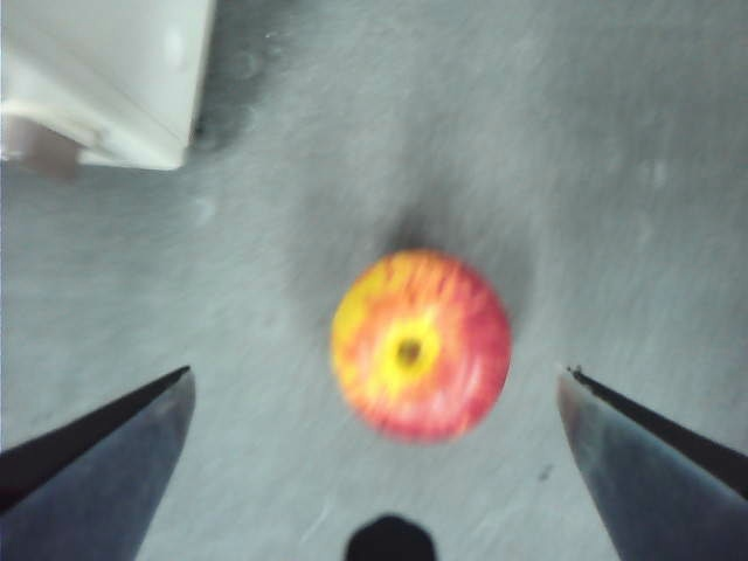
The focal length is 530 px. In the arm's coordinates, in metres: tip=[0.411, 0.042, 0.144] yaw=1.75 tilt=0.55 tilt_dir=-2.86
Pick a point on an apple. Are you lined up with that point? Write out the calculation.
Apple: at (422, 338)
Going straight down, the gripper lands at: (392, 377)
Error right in the picture ≈ 0.011 m
Error up in the picture ≈ 0.015 m
Picture right, in the arm's axes = (cos(yaw), sin(yaw)) = (cos(1.75), sin(1.75)) = (-0.178, 0.984)
Picture up, in the arm's axes = (-sin(yaw), cos(yaw)) = (-0.984, -0.178)
Move = error right × picture right + error up × picture up = 0.011 × (-0.178, 0.984) + 0.015 × (-0.984, -0.178) = (-0.017, 0.008) m
Goal = tip + move = (0.411, 0.042) + (-0.017, 0.008) = (0.394, 0.050) m
Distance to move = √((-0.017)² + 0.008²) = 0.019 m
Lined up (within 0.02 m)? 0.019 < 0.02, so yes
